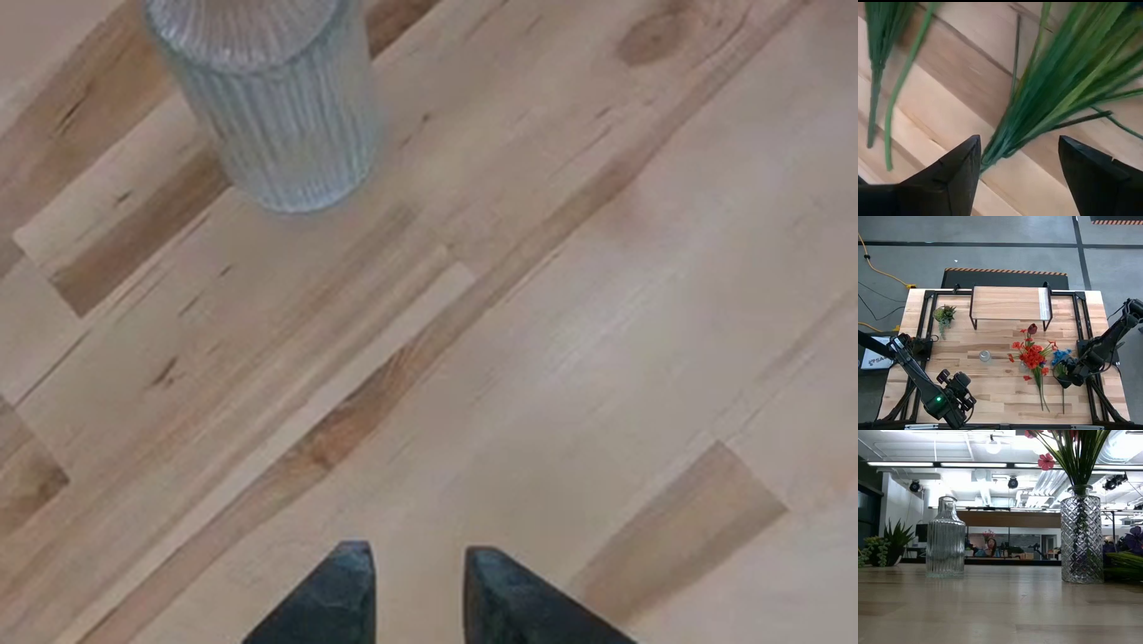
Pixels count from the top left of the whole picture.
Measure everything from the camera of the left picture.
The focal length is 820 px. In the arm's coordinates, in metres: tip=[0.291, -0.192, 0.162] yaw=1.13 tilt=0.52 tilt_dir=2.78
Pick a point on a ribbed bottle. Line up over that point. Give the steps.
Ribbed bottle: pixel (261, 87)
Going straight down, the gripper lands at: (408, 589)
Gap right in the image ≈ -0.039 m
Gap up in the image ≈ 0.131 m
Image right, in the arm's axes = (cos(yaw), sin(yaw)) = (cos(1.13), sin(1.13)) = (0.427, 0.904)
Image up, in the arm's axes = (-sin(yaw), cos(yaw)) = (-0.904, 0.427)
Move = gap right × image right + gap up × image up = -0.039 × (0.427, 0.904) + 0.131 × (-0.904, 0.427) = (-0.135, 0.021) m
Goal = tip + move = (0.291, -0.192) + (-0.135, 0.021) = (0.156, -0.171) m
Length of the move = √((-0.135)² + 0.021²) = 0.137 m
Lined up before the move (within 0.02 m)? 0.137 ≥ 0.02, so no
